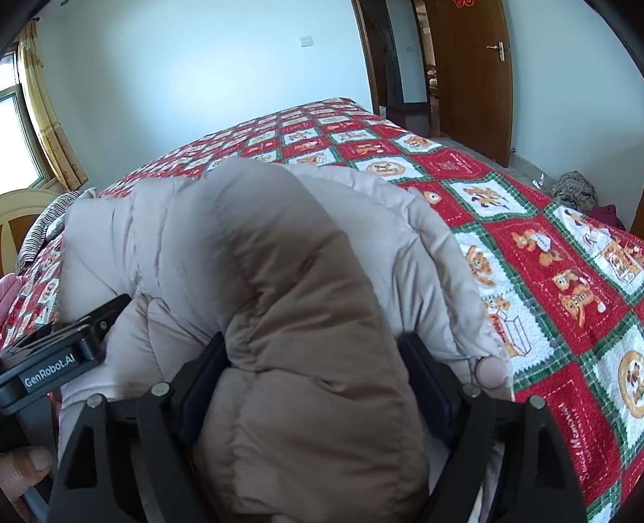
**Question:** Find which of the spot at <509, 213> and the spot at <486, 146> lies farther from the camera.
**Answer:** spot at <486, 146>

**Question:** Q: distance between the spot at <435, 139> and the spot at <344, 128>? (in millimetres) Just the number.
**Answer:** 2223

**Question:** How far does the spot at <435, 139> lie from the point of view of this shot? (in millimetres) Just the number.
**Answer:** 2197

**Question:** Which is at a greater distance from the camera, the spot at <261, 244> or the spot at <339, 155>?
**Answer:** spot at <339, 155>

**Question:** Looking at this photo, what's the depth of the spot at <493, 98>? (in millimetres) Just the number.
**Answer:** 1299

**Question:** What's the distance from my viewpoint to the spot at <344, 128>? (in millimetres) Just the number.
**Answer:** 516

